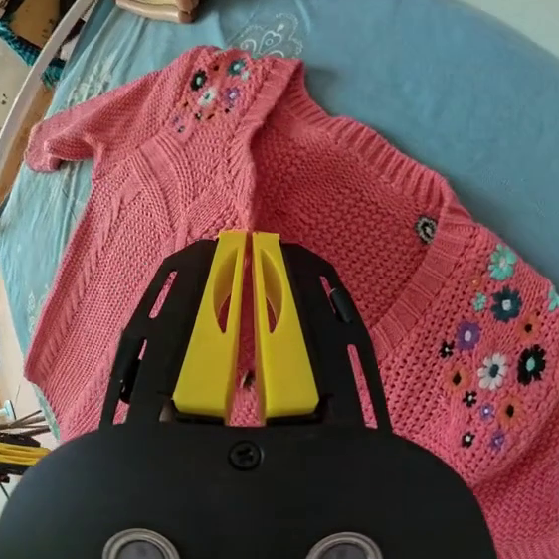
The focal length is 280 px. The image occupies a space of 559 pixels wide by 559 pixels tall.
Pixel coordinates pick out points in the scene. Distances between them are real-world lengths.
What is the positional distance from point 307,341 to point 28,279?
0.631 m

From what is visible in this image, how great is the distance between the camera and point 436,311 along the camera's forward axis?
6.73 inches

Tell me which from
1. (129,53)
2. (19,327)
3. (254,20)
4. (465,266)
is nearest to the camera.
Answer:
(465,266)

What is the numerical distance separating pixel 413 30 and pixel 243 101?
0.174m

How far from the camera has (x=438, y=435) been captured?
6.34 inches

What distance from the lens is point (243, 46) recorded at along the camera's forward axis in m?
0.235

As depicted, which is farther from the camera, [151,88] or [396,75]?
[151,88]

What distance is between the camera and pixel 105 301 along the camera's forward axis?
11.93 inches

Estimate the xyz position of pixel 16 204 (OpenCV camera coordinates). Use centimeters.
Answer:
(-65.7, -16.6, 48.0)

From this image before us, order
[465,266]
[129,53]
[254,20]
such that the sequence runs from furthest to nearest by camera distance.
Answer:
1. [129,53]
2. [254,20]
3. [465,266]

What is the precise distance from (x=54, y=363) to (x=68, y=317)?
10.5 centimetres

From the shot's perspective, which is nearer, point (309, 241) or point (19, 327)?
point (309, 241)

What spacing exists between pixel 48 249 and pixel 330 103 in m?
0.512

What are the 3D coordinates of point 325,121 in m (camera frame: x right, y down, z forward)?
(0.040, -0.125, 0.201)

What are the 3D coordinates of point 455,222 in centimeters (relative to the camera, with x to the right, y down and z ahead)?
(11.2, -3.2, 15.5)

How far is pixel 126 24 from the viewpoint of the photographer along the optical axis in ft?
1.077

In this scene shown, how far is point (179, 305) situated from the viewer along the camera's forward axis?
8.1 centimetres

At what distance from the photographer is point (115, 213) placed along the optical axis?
0.289 meters

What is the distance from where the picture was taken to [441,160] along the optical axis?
0.174 m

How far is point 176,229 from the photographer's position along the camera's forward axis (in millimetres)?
255

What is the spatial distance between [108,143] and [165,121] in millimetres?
100

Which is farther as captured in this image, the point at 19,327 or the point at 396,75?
the point at 19,327

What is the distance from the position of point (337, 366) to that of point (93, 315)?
1.161ft
